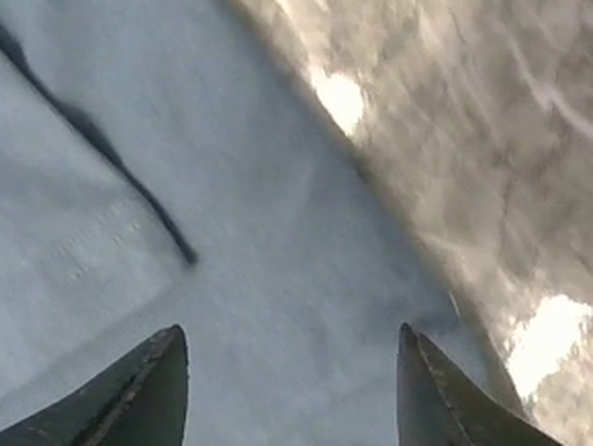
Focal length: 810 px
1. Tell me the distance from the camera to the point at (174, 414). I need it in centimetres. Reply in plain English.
Somewhere near 13.9 cm.
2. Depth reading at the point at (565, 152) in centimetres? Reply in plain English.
Depth: 15.0 cm.
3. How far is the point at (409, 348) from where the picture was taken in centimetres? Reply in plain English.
Approximately 13.4 cm.
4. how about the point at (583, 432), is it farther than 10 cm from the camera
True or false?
true
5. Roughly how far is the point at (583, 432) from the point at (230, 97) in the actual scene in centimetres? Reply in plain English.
About 10.4 cm.
